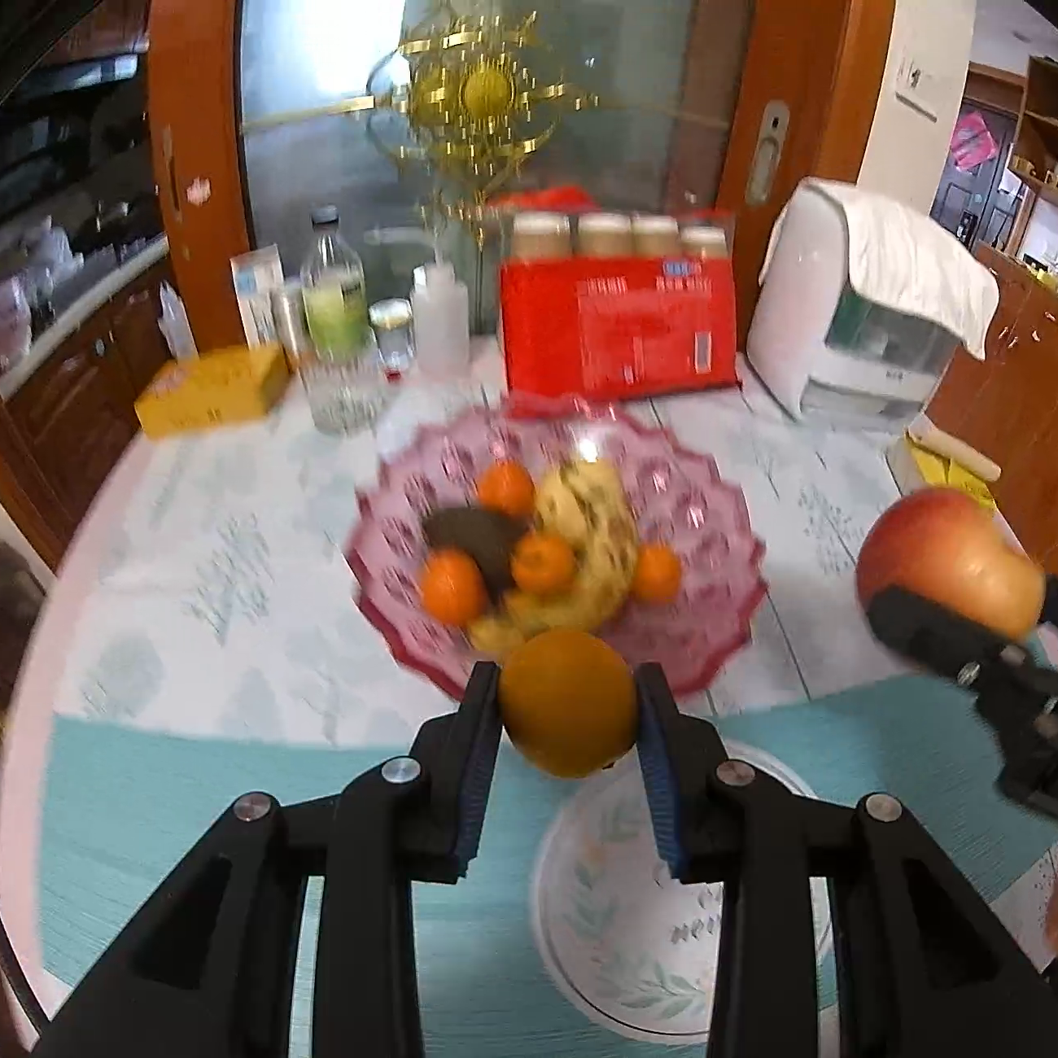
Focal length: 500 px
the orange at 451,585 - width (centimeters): 3.9
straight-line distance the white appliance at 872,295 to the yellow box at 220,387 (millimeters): 682
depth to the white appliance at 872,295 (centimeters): 37.4
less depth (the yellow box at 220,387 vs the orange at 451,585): orange
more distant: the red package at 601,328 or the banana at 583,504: red package
